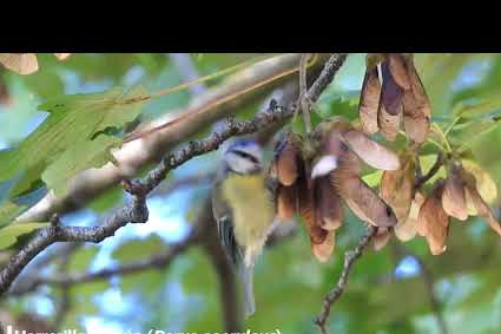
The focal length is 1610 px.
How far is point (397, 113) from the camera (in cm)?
91.6
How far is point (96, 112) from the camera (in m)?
0.964
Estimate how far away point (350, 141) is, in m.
0.901
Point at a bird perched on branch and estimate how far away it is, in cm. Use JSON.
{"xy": [243, 210], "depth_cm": 96.9}
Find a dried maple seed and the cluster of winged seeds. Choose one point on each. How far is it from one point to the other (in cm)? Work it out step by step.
Dried maple seed: pixel (416, 106), depth ≈ 92.0 cm
Cluster of winged seeds: pixel (401, 171), depth ≈ 96.7 cm
Offset in the image plane ≈ 3.6 cm
Depth offset = 96.7 − 92.0 = 4.7 cm
Straight-line distance = √(offset in the image plane² + depth offset²) = √(3.6² + 4.7²) = 5.9 cm
